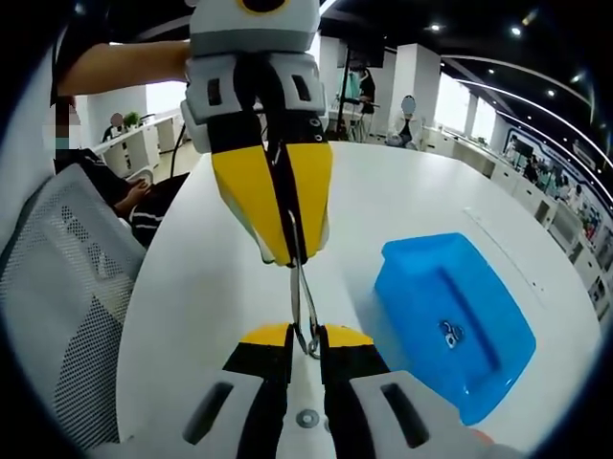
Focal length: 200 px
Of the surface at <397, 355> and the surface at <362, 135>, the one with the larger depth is the surface at <362, 135>.
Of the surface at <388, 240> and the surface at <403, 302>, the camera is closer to the surface at <403, 302>.
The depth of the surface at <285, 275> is 19.8 centimeters.
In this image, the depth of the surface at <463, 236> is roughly 18.2 centimeters.
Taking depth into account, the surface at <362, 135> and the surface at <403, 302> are 236.4 centimeters apart.
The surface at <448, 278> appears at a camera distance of 19.6 centimeters.
